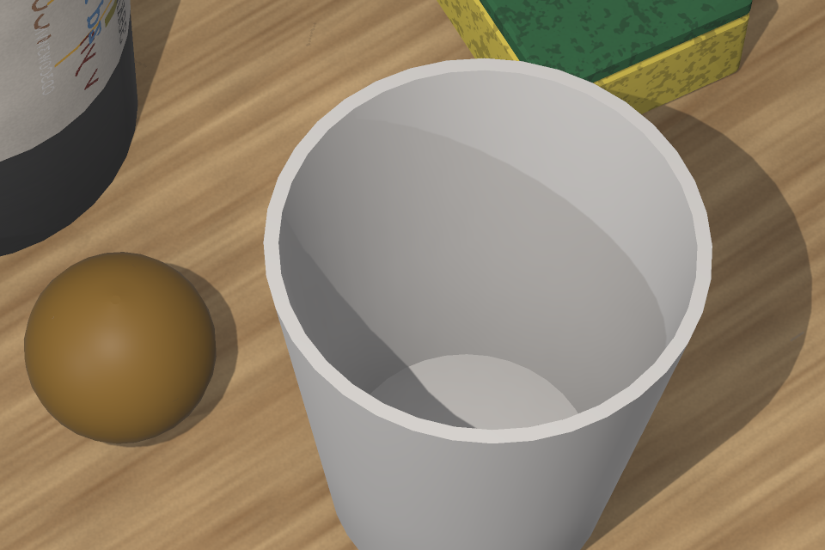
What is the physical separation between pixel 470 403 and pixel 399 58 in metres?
0.099

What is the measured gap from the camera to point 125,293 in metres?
0.720

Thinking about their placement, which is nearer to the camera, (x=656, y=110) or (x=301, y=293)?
(x=301, y=293)

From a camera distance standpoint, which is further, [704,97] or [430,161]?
[704,97]

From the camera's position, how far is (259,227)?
77.9 centimetres

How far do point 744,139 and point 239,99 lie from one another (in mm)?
122

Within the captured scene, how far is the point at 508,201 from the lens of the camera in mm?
715

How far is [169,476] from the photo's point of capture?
74.5cm

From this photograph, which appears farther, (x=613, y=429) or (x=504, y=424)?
(x=504, y=424)

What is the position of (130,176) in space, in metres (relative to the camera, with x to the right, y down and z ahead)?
(-0.067, -0.023, 0.786)

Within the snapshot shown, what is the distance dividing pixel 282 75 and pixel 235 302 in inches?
2.54

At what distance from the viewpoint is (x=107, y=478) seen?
74.5cm

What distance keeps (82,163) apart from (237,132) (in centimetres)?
4.6

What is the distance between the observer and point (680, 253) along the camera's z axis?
26.58 inches

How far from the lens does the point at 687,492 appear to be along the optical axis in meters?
0.747

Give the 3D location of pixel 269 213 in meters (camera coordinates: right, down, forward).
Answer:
(-0.029, -0.012, 0.664)

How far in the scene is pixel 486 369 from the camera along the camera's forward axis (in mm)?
757
